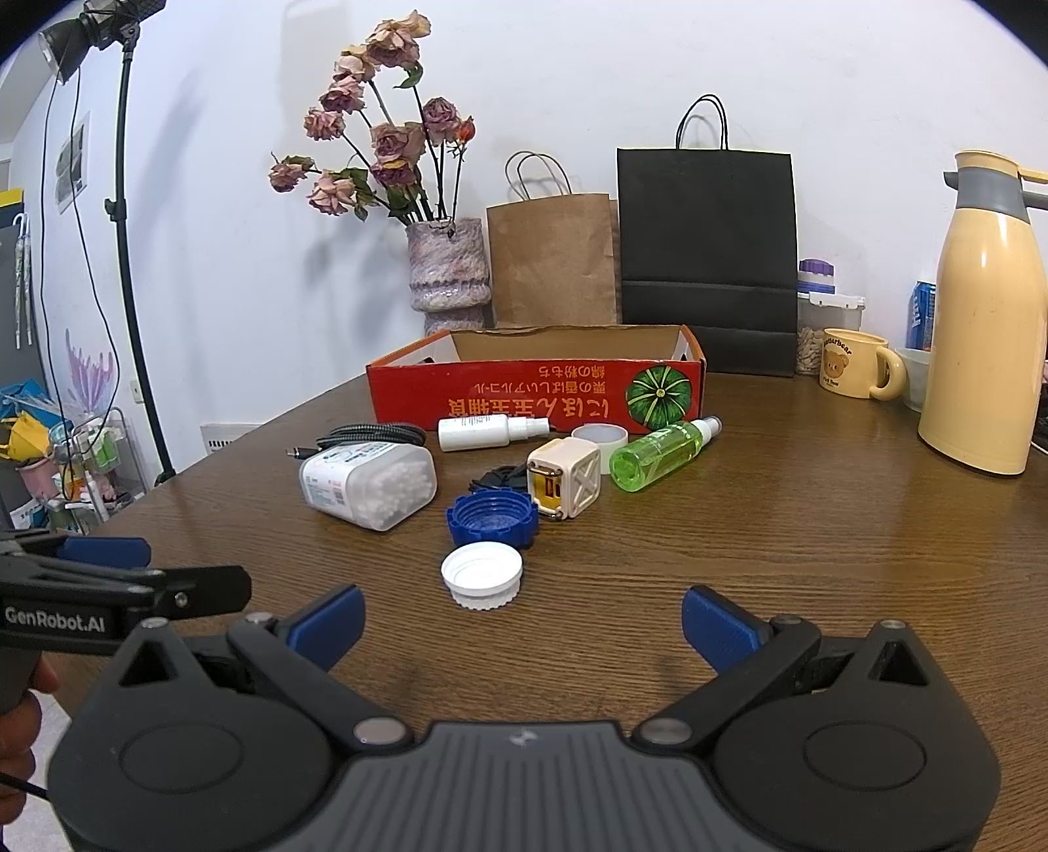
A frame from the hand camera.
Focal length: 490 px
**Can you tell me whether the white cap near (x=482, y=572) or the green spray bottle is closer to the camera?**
white cap

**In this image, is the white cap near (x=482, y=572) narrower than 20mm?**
No

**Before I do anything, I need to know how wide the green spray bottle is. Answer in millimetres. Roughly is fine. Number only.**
32

